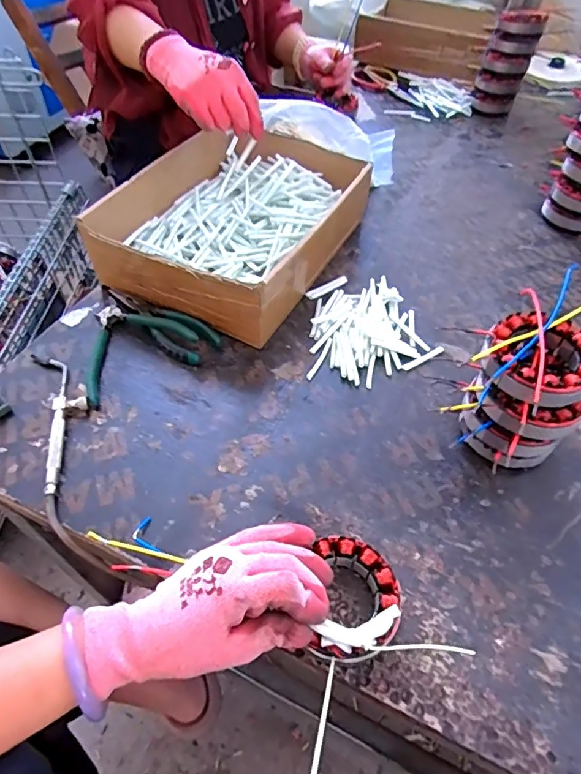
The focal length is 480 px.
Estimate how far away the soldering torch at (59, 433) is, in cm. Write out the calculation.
Endpoints: (35, 355), (50, 495)
True size: about 14.1 cm
Size in pixels = sqrt((50 - 35)^2 + (495 - 355)^2) = 141 px
Distance = focal length * true size / size in pixels = 480 * 14.1 / 141 = 48.0 cm
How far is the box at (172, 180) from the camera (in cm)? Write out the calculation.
Endpoints: (80, 214), (298, 303)
True size: about 30.8 cm
Size in pixels = sqrt((298 - 80)^2 + (303 - 214)^2) = 235 px
Distance = focal length * true size / size in pixels = 480 * 30.8 / 235 = 62.9 cm
